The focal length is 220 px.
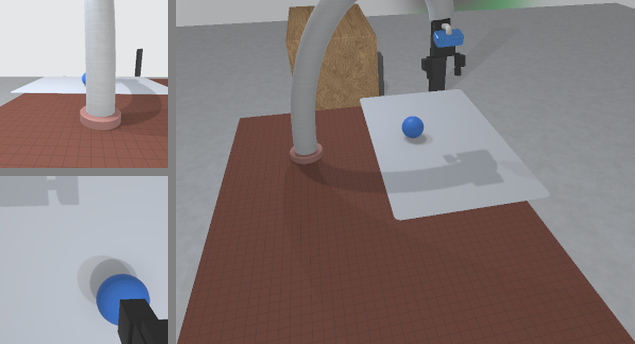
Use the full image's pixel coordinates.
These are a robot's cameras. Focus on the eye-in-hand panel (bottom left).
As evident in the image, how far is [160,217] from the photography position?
0.305m

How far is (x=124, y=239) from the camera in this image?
30.6 cm

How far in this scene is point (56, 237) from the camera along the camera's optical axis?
0.302 m

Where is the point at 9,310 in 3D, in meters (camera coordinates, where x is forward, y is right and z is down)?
(0.314, -0.110, 0.074)

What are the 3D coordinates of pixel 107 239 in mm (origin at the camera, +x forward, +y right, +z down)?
(306, 31, -27)

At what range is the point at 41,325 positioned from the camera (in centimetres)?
31.9

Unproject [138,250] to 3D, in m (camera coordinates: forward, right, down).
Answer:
(0.309, 0.074, -0.012)

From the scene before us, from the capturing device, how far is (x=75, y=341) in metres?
0.324

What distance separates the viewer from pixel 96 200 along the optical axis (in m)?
0.298

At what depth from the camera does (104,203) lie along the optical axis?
29.9 centimetres

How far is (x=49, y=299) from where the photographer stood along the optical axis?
1.030ft

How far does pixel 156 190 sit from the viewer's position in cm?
30.0
